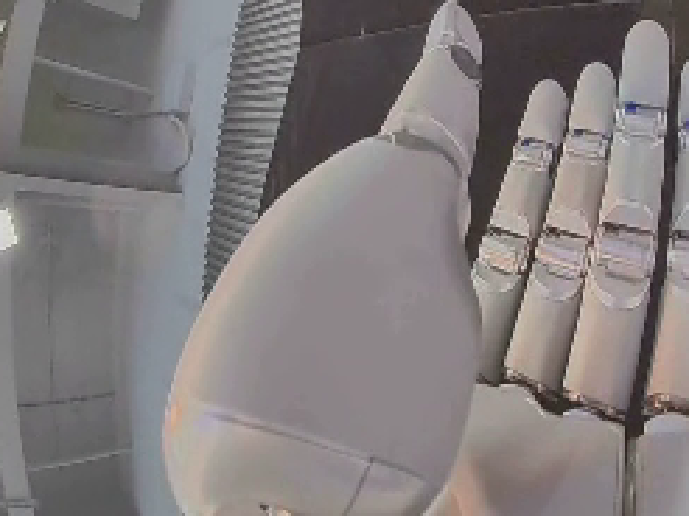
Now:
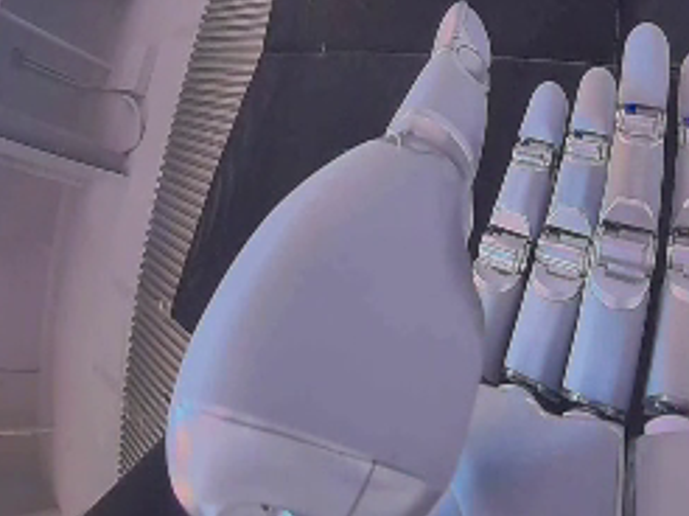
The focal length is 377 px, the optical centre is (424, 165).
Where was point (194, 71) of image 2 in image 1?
[235, 79]
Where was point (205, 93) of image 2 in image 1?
[249, 99]
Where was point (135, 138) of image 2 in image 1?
[185, 156]
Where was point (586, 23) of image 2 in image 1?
out of view
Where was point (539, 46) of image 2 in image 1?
out of view
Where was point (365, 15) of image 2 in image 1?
out of view
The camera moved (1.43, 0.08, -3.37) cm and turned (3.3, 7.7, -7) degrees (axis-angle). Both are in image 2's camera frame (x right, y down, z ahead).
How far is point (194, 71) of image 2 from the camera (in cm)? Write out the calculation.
Match in image 1: (235, 79)
Lens distortion: too large to triangulate
Estimated depth ~ 125.2 cm
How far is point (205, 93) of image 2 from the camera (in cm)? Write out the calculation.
Match in image 1: (249, 99)
Lens distortion: too large to triangulate
Estimated depth ~ 118.8 cm
